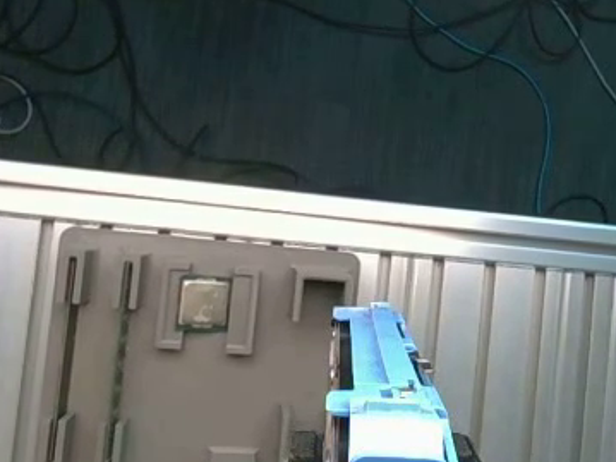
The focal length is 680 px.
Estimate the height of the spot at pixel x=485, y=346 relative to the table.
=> 0.000 m
